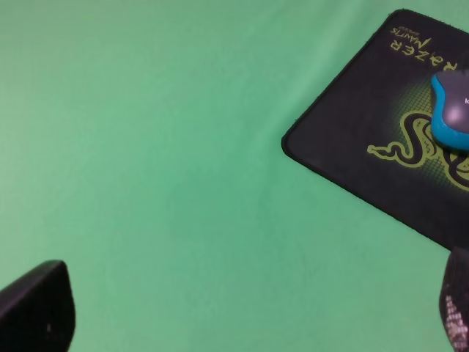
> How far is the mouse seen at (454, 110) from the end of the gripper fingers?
Roughly 34.8 cm.
